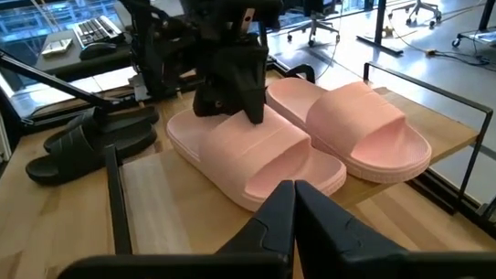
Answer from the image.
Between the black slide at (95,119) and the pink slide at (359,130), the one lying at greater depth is the black slide.
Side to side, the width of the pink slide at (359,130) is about 90 mm.
